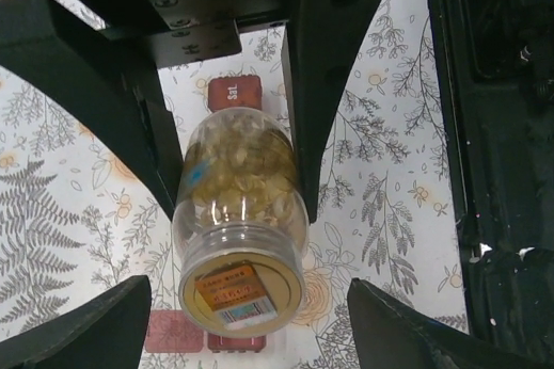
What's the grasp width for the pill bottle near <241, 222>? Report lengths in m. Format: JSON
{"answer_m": 0.048}

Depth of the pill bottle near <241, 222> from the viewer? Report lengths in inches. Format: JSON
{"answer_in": 5.1}

